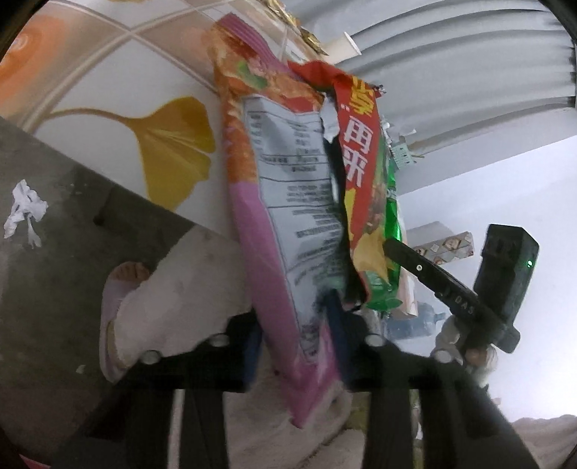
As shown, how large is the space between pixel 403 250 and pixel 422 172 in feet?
5.006

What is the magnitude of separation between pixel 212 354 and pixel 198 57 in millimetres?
159

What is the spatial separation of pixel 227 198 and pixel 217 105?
0.190 ft

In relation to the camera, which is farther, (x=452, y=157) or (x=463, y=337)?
(x=452, y=157)

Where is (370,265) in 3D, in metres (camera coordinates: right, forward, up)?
(0.060, 0.161, -0.022)

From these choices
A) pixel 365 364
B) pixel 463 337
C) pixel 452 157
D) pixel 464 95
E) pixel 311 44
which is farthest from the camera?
pixel 452 157

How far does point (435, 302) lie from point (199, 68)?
193.9 centimetres

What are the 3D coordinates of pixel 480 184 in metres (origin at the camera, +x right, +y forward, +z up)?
(1.400, 1.221, 0.382)

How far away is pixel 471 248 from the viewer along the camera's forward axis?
1309mm

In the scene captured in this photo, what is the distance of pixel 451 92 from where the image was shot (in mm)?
998

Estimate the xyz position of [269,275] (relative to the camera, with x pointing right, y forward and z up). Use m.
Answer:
(-0.008, 0.097, -0.017)

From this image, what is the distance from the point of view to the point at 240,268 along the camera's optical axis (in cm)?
10.1

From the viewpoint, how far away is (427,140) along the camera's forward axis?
142.9cm

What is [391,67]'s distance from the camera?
36.37 inches

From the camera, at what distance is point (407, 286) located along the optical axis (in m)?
0.331

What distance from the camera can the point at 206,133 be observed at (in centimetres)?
10.0

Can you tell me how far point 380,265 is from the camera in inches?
6.94

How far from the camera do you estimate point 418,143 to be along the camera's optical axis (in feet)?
4.846

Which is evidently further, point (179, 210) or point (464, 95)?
point (464, 95)

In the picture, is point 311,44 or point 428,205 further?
point 428,205

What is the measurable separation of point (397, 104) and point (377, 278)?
152.8 centimetres

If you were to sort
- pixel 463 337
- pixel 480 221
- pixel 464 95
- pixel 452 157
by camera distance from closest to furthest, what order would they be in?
1. pixel 463 337
2. pixel 464 95
3. pixel 452 157
4. pixel 480 221

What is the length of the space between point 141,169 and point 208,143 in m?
0.039
